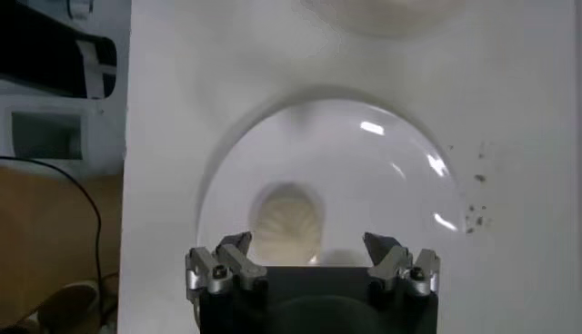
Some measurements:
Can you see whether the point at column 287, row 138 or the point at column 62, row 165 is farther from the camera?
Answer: the point at column 62, row 165
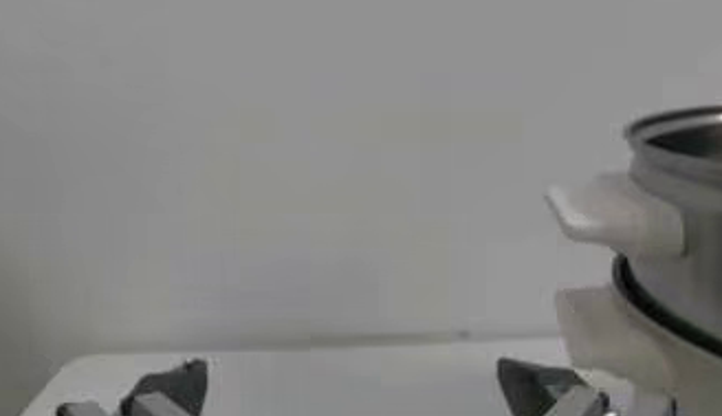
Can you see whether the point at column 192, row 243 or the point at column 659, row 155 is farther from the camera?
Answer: the point at column 192, row 243
